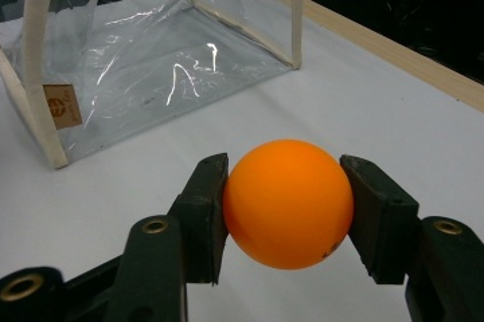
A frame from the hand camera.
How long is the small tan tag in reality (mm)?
Approximately 29 mm
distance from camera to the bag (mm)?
Approximately 307 mm
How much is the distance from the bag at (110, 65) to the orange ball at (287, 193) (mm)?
Approximately 307 mm
